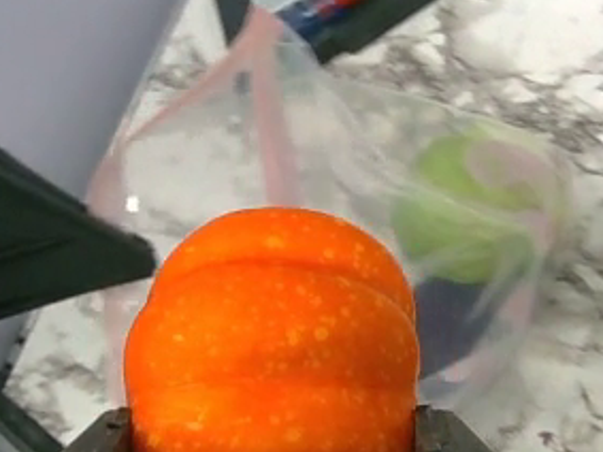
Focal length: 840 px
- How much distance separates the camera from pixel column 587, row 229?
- About 532 millimetres from the camera.
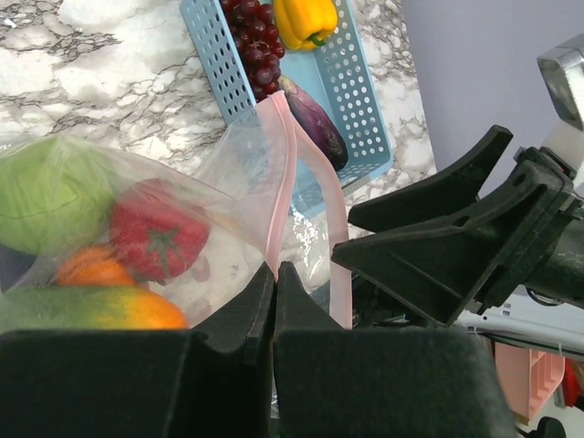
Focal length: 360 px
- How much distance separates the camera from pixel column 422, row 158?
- About 735 millimetres from the camera.
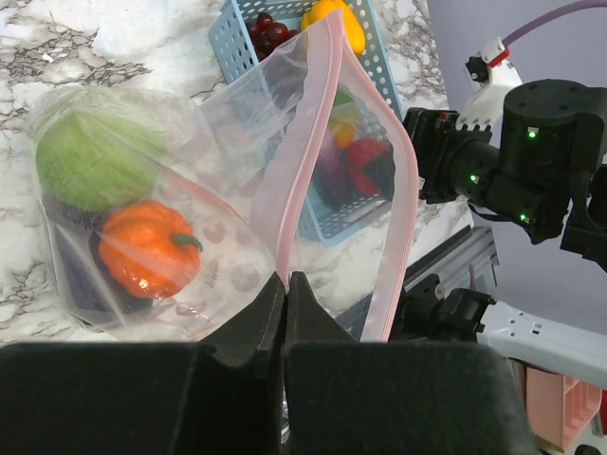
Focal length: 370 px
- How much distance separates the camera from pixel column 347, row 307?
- About 572 millimetres from the camera.
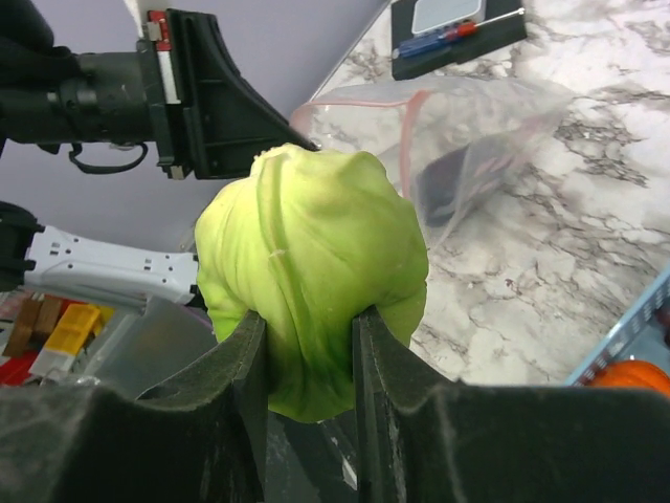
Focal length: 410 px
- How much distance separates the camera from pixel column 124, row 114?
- About 252 millimetres from the camera.
